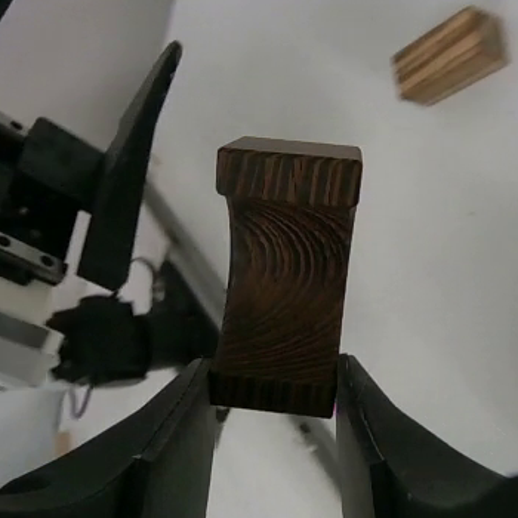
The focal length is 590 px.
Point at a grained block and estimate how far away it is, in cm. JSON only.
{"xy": [461, 51], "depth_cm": 32.0}
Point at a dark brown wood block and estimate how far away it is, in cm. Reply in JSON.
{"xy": [292, 193], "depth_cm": 12.3}
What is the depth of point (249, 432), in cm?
56.6
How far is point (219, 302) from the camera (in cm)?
60.6
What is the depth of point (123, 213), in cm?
27.6
